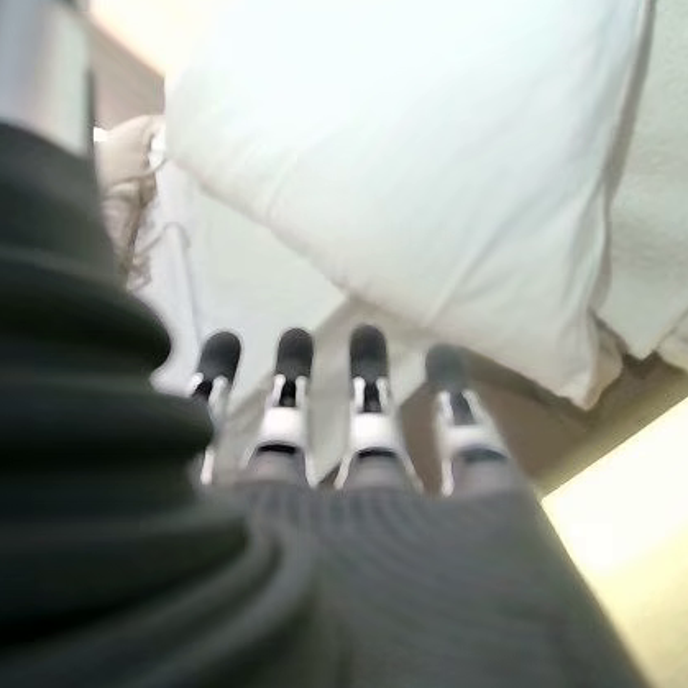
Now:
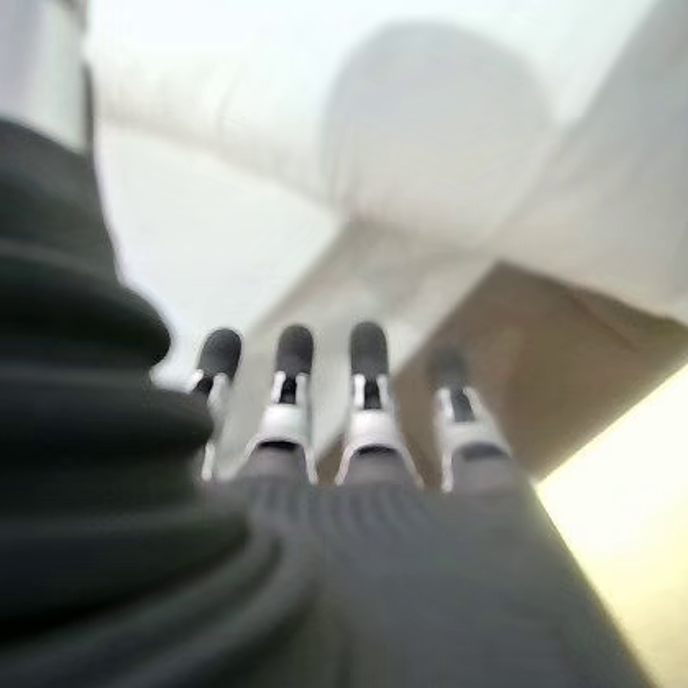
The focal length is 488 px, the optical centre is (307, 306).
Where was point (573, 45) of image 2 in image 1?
[485, 200]
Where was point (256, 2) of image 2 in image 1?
[301, 138]
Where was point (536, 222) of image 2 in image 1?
[460, 313]
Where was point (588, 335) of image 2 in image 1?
[531, 403]
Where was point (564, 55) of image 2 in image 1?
[478, 205]
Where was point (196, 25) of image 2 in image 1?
[263, 145]
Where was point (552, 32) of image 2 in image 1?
[472, 189]
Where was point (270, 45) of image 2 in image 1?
[304, 170]
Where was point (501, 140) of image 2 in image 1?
[437, 255]
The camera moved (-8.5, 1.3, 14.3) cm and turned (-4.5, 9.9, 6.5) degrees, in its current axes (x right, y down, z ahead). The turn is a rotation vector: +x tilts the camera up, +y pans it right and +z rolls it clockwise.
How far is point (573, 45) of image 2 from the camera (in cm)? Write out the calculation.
Same point in image 1: (485, 200)
Lens distortion: small
Corrected for the turn = (485, 200) rotated by (4.5, -9.9, -6.5) degrees = (382, 150)
Disparity in x = 382 - 573 = -191 px
Pixels from centre = 382 - 307 = 75 px
Depth = (focal length · move right - pixels from centre · move ahead) / disparity = (488 · (-8.5) - 75 · 14.3) / (-191) = (-4148 - 1072.5) / (-191) = -5220.5 / (-191) = 27.3 cm
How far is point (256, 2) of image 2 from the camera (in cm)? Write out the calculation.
Same point in image 1: (301, 138)
Lens distortion: small
Corrected for the turn = (301, 138) rotated by (4.5, -9.9, -6.5) degrees = (192, 97)
Disparity in y = 97 - 2 = 95 px
Pixels from centre = 97 - 306 = -209 px
Depth = (focal length · move down - pixels from centre · move ahead) / disparity = (488 · 1.3 - (-209) · 14.3) / 95 = (634.4 - (-2988.7)) / 95 = 3623.1 / 95 = 38.1 cm
